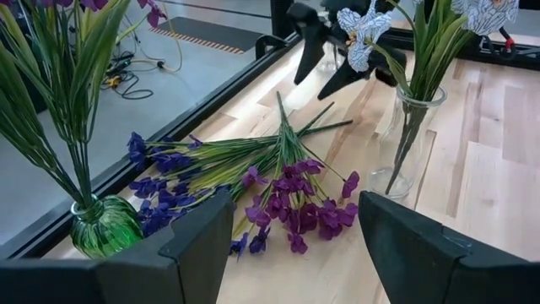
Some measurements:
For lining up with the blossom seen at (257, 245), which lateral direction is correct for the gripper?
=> left
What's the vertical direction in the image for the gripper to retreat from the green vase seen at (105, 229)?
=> up
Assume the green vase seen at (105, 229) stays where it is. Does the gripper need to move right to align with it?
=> no
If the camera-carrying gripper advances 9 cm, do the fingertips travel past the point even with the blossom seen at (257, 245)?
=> no
